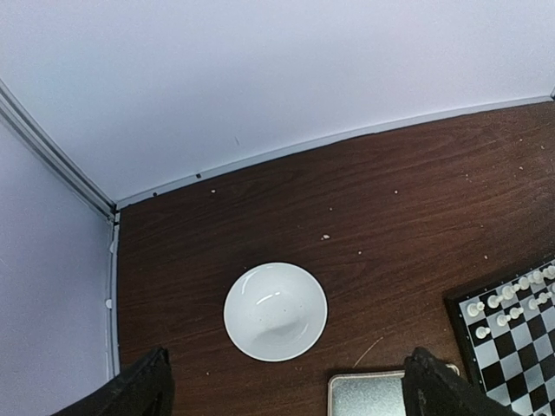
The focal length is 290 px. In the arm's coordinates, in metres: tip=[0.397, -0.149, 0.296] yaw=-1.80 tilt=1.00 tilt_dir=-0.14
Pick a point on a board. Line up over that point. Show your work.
Board: at (509, 363)
Spot straight below the gripper: (320, 378)
Offset right in the picture ~ 0.256 m
Offset up in the picture ~ -0.020 m, after correcting for the viewing angle (in raw pixels, the point is above the landing spot)
Picture right, in the arm's axes = (cos(yaw), sin(yaw)) = (cos(-1.80), sin(-1.80)) = (-0.227, -0.974)
Picture up, in the arm's axes = (-sin(yaw), cos(yaw)) = (0.974, -0.227)
Move = offset right * picture right + offset up * picture up = 0.256 * (-0.227, -0.974) + (-0.020) * (0.974, -0.227) = (-0.078, -0.245) m
New position = tip + move = (0.397, -0.149) + (-0.078, -0.245) = (0.319, -0.394) m
Distance to move = sqrt((-0.078)**2 + (-0.245)**2) = 0.257 m
Lined up before moving (within 0.02 m)? 0.257 >= 0.02, so no
